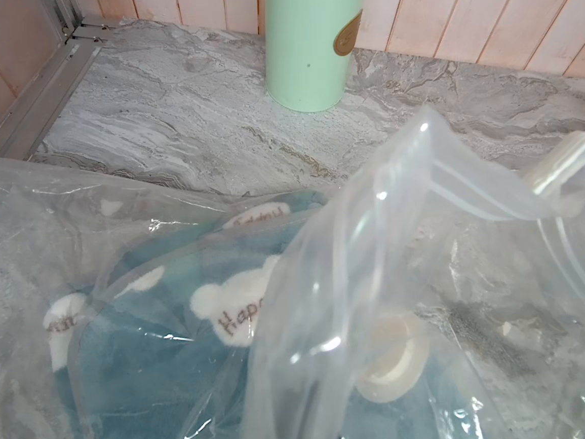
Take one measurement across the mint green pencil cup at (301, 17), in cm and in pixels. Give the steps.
Real size ≈ 9.6 cm
Endpoints: (265, 17), (360, 17)
Apparent size = 360 - 265 = 95 px
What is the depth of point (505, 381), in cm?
27.2
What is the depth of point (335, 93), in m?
0.400
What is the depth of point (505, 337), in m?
0.290
